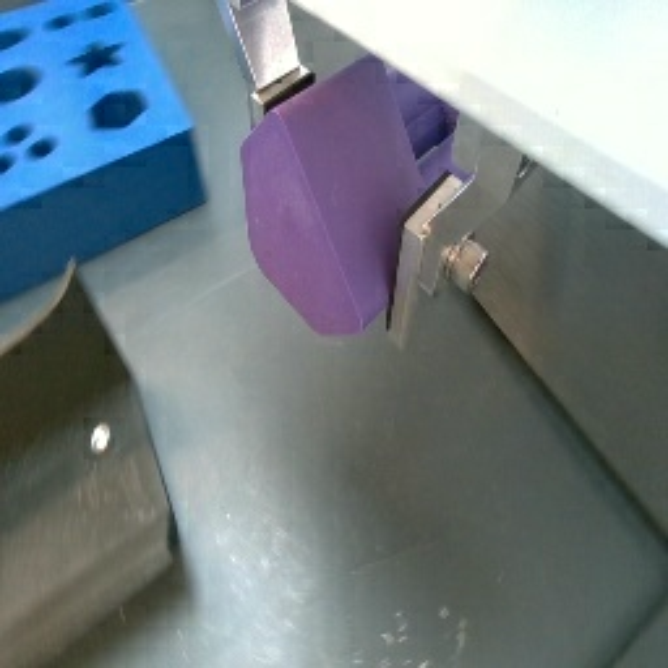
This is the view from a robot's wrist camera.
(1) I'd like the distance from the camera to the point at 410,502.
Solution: 21.3 cm
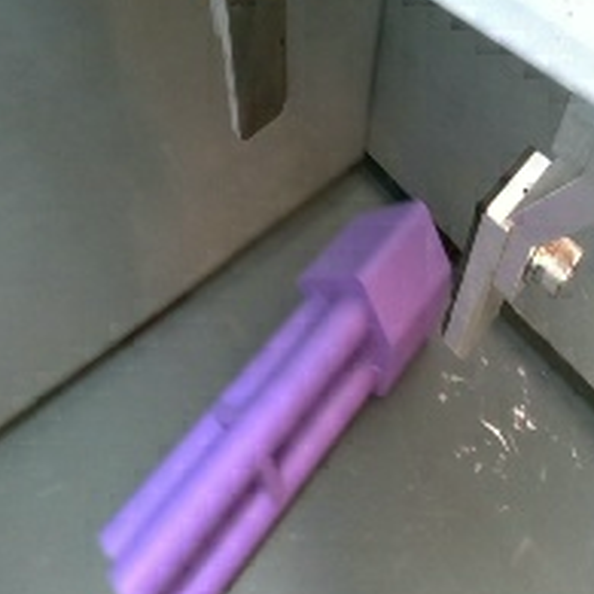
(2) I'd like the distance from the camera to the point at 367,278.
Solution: 17.9 cm
